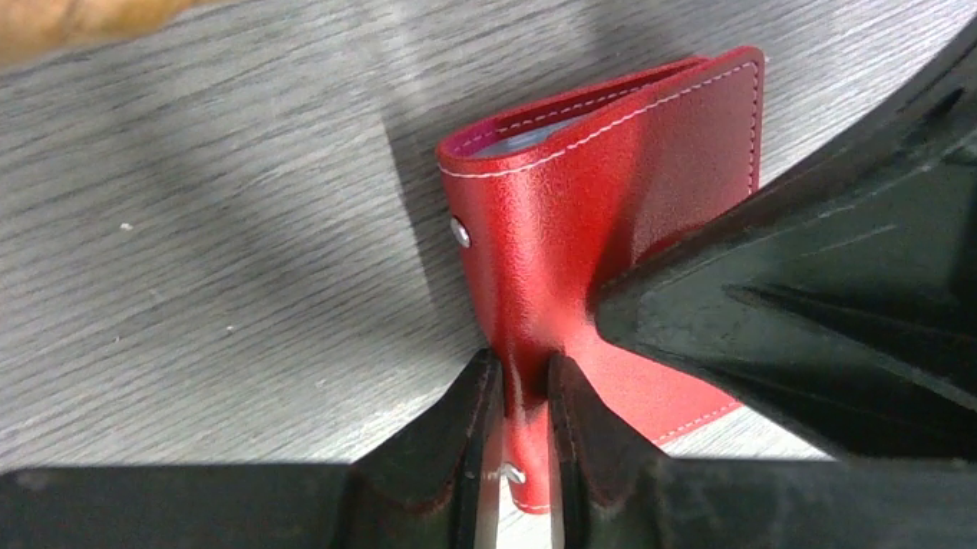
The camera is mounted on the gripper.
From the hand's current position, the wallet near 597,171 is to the right.
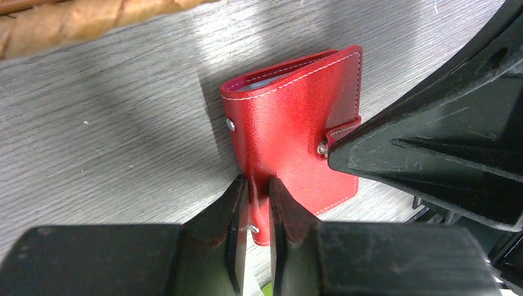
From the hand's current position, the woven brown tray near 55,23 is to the left.
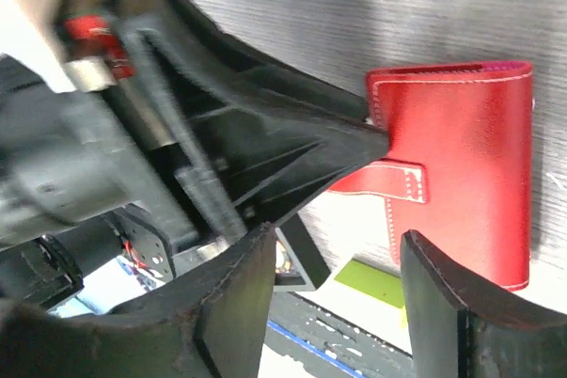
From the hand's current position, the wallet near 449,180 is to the right.
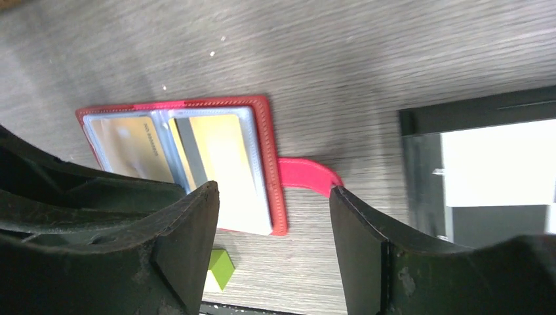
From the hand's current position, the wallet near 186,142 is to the left.
